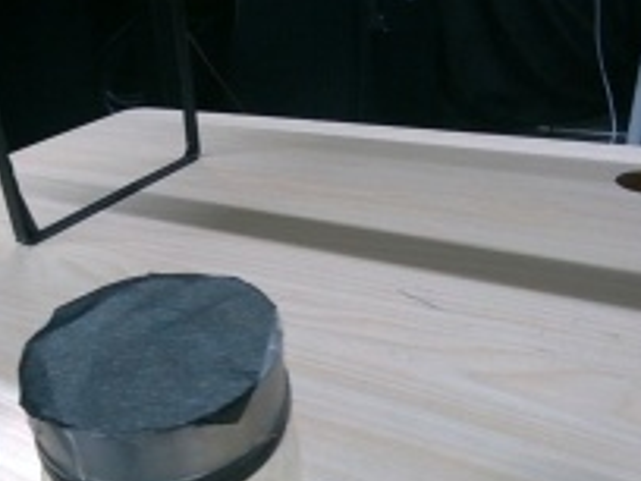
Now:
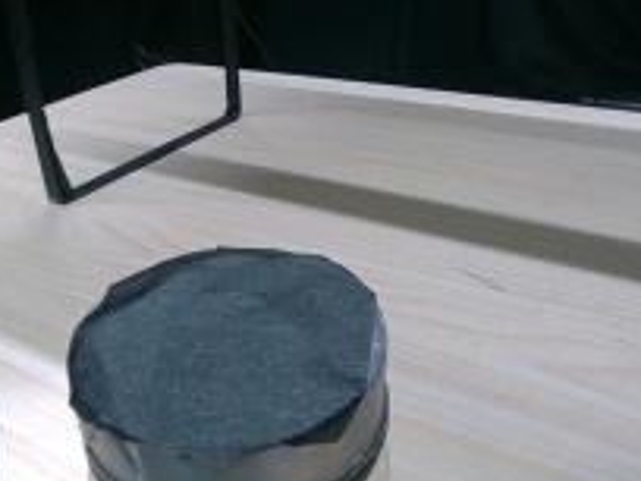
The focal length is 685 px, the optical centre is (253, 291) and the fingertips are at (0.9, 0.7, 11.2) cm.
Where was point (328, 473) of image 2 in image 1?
[233, 450]
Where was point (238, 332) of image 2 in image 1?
[159, 340]
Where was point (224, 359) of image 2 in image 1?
[147, 362]
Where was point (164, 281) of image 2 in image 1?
[101, 303]
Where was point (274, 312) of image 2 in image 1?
[191, 323]
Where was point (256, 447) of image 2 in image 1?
[167, 428]
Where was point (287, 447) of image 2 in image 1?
[194, 428]
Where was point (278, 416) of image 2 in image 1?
[187, 403]
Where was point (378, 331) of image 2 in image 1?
[275, 336]
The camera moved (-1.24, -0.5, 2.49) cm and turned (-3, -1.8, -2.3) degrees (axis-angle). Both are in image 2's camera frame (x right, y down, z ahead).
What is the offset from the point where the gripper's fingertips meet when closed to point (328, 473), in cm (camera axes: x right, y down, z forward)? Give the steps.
In image 1: (233, 450)
Lens distortion: small
Without the rotation = (233, 450) rotated by (3, 1.8, 2.3) degrees = (249, 412)
Shift in x = 249 − 328 = -79 px
Pixels from centre = 249 − 253 = -4 px
Depth = (focal length × move right − pixels from centre × move ahead) / shift = (685 × (-1.24) − (-4) × 2.49) / (-79) = (-849.4 − (-9.96)) / (-79) = -839.44 / (-79) = 10.6 cm
Right of the camera = (x − centre x) × depth / focal length = (328 − 253) × 10.6 / 685 = 1.2 cm
Down from the camera = (y − centre y) × depth / focal length = (473 − 291) × 10.6 / 685 = 2.8 cm
From the fingertips = (right, down, depth) − fingertips = (1.2, 2.8, 10.6) − (0.9, 0.7, 11.2) = (0.3, 2.1, -0.6) cm
Would closing now pinch that exact spot? no
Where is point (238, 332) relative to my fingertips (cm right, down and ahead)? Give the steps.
In image 1: (159, 340)
Lens distortion: small
Without the rotation = (159, 340) rotated by (3, 1.8, 2.3) degrees = (180, 301)
Shift in x = 180 − 238 = -58 px
Pixels from centre = 180 − 253 = -73 px
Depth = (focal length × move right − pixels from centre × move ahead) / shift = (685 × (-1.24) − (-73) × 2.49) / (-58) = (-849.4 − (-181.77)) / (-58) = -667.63 / (-58) = 11.5 cm
Right of the camera = (x − centre x) × depth / focal length = (238 − 253) × 11.5 / 685 = -0.3 cm
Down from the camera = (y − centre y) × depth / focal length = (332 − 291) × 11.5 / 685 = 0.7 cm
From the fingertips = (right, down, depth) − fingertips = (-0.3, 0.7, 11.5) − (0.9, 0.7, 11.2) = (-1.2, 0.0, 0.3) cm
Would closing now pinch that exact spot? yes
